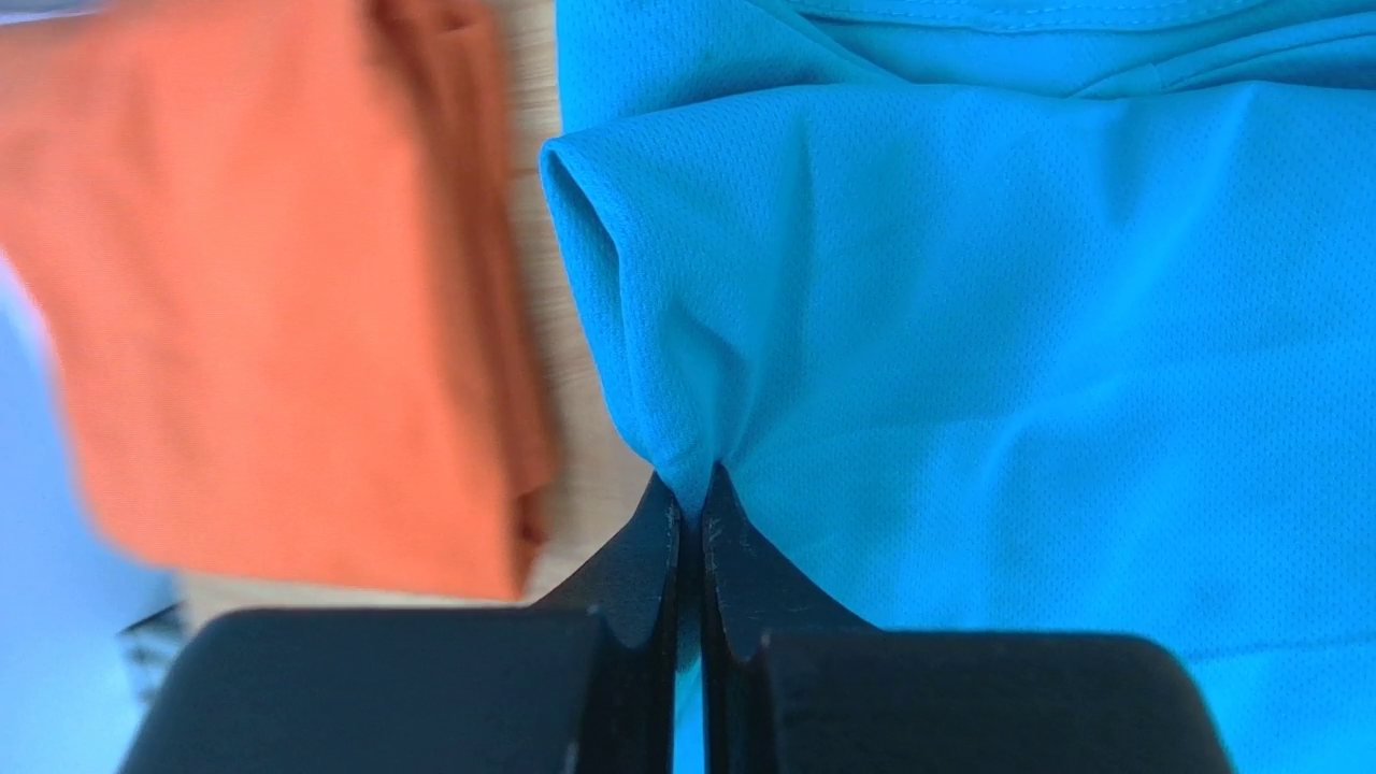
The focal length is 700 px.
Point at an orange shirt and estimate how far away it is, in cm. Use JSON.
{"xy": [275, 290], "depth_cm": 22.1}
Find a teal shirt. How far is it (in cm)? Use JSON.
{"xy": [1001, 324], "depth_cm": 16.3}
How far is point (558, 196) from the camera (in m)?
0.12
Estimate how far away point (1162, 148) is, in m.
0.15
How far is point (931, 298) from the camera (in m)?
0.16
